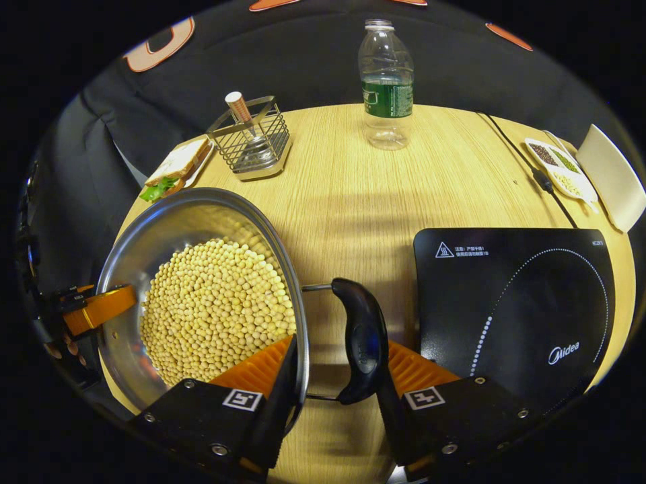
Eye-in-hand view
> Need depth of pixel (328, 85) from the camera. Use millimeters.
377 mm
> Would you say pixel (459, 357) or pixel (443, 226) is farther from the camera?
pixel (443, 226)
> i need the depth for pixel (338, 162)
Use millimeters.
275 mm
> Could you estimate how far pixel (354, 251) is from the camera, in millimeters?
197 mm
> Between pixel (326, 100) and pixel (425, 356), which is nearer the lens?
pixel (425, 356)
